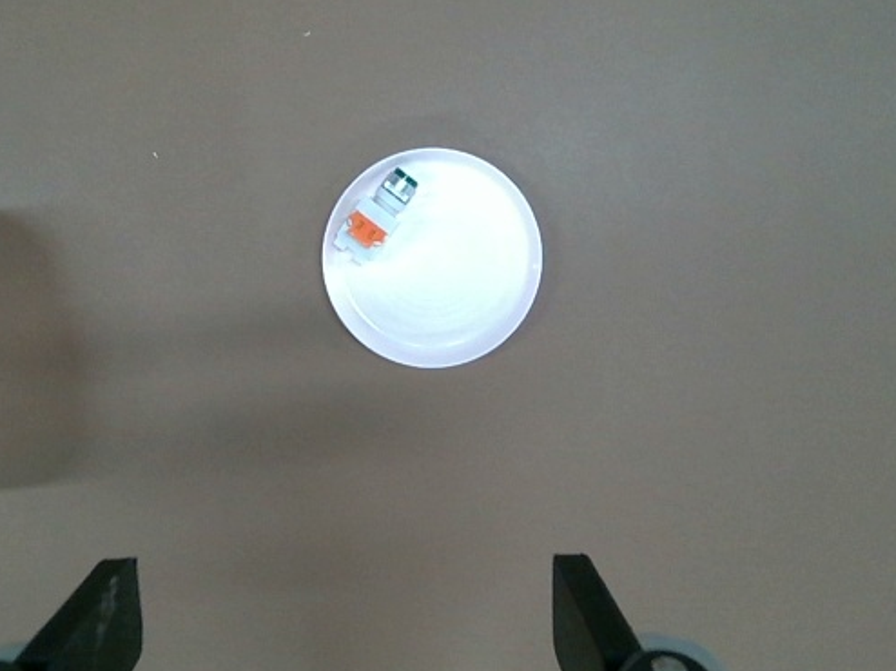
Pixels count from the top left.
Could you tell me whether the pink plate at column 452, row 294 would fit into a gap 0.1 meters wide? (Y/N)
N
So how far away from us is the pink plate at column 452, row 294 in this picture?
approximately 60.6 centimeters
